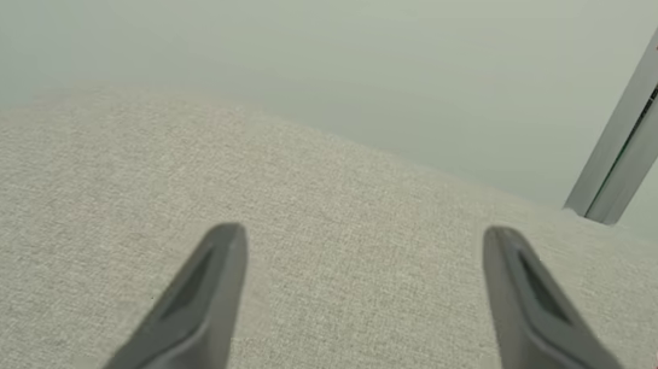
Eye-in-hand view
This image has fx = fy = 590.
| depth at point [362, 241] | 354 mm |
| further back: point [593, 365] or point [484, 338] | point [484, 338] |
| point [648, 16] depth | 663 mm |
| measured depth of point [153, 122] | 444 mm |
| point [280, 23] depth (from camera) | 773 mm |
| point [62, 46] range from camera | 867 mm |
